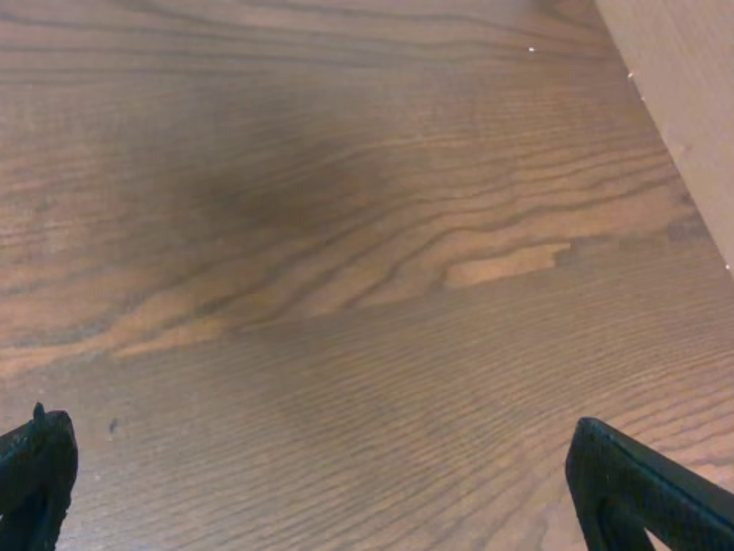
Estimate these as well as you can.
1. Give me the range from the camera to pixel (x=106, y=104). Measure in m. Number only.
0.320
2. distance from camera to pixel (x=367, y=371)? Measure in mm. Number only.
321
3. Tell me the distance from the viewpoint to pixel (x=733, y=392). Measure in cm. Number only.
41.8
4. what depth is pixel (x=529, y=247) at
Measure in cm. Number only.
39.8
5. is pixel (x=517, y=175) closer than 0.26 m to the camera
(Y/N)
N.
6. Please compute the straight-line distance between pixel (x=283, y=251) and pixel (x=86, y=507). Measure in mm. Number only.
184
